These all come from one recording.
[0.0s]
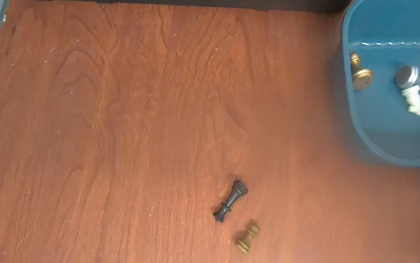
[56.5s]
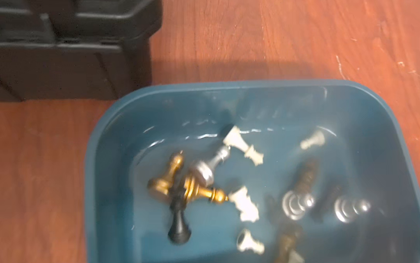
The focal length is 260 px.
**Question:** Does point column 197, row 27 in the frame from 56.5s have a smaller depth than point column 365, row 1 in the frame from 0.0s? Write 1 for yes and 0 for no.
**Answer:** 0

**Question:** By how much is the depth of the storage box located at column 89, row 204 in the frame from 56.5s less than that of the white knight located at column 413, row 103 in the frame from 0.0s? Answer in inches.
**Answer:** 3.6 inches

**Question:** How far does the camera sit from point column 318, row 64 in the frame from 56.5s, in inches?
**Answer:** 11.9 inches

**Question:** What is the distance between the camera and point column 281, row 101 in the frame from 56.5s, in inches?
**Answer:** 9.0 inches

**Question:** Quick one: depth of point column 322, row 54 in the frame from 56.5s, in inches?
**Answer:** 12.1 inches

